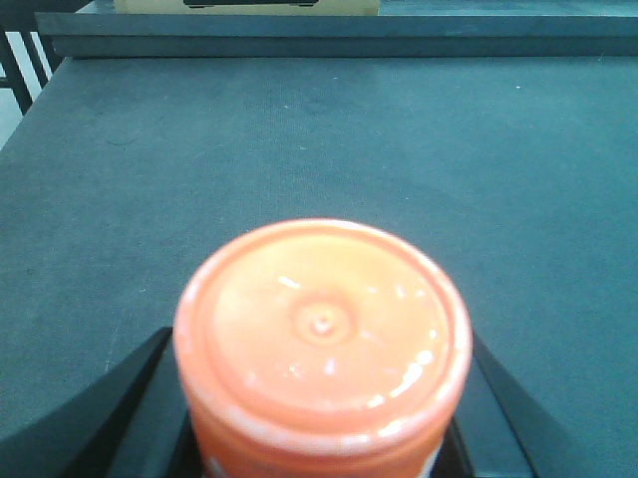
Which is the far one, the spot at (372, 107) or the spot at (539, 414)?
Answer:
The spot at (372, 107).
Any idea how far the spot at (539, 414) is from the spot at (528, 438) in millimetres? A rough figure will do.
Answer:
8mm.
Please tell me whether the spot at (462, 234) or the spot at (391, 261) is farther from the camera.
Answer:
The spot at (462, 234).
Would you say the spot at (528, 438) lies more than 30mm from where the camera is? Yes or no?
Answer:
Yes.
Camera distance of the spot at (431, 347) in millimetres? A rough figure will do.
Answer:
81mm.
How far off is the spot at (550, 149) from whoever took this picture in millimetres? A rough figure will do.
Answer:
711mm.
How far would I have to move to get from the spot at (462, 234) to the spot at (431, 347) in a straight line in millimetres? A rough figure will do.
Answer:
521mm.
